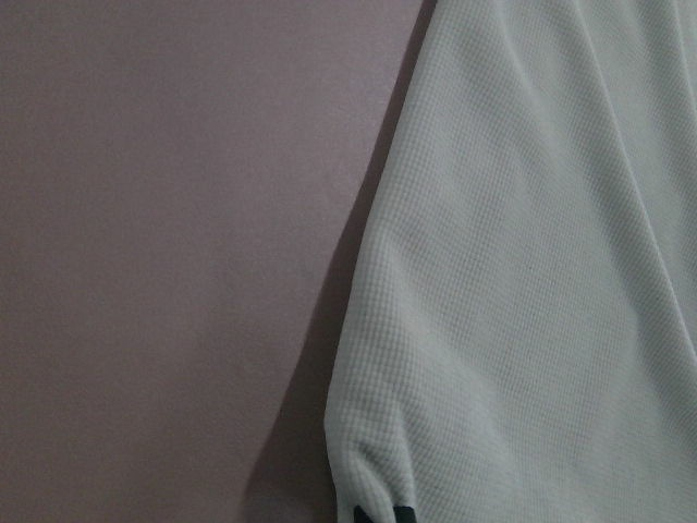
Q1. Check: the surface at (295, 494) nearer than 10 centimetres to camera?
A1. No

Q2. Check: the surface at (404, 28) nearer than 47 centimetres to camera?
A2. Yes

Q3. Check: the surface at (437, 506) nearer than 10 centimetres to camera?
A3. No

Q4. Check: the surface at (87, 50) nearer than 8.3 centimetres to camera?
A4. No

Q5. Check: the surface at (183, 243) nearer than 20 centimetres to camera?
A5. Yes

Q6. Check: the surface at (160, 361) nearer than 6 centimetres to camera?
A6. No

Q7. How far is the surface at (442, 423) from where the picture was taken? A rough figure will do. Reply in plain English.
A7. Along the camera's viewing axis, the surface at (442, 423) is 17 centimetres out.

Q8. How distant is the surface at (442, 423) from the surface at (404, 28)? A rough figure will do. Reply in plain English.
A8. The distance separating the surface at (404, 28) and the surface at (442, 423) is roughly 15 centimetres.

